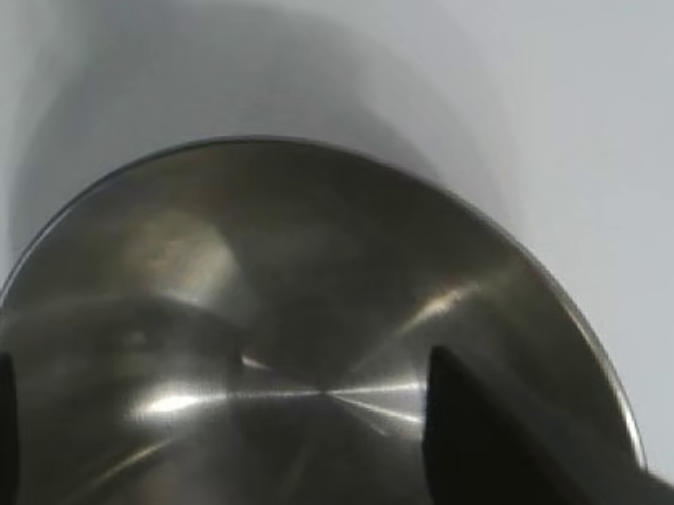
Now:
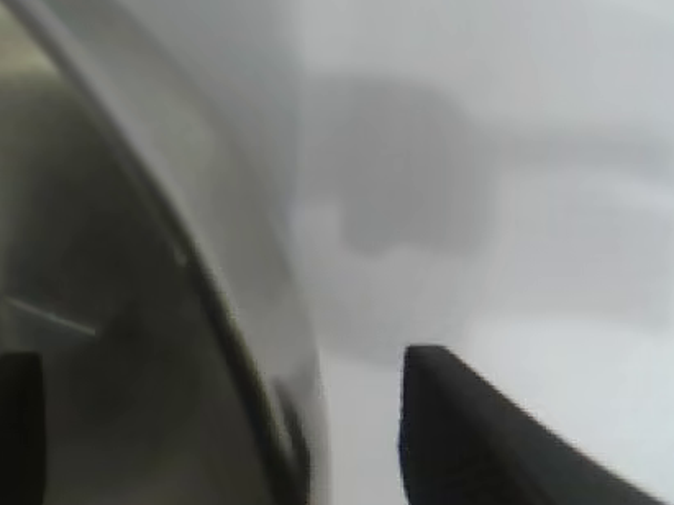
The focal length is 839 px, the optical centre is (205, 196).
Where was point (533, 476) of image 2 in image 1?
on the gripper
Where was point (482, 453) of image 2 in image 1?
on the gripper
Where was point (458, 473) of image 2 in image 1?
on the gripper
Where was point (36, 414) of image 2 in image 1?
on the gripper
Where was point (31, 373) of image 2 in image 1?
on the gripper
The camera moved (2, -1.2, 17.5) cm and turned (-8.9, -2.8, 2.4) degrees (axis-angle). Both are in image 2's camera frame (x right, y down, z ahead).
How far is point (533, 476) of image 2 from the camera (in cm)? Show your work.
Match in image 1: it moves with the camera, so can't triangulate
Depth ≈ 8.4 cm
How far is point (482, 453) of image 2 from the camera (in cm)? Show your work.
Match in image 1: it moves with the camera, so can't triangulate
Depth ≈ 9.1 cm
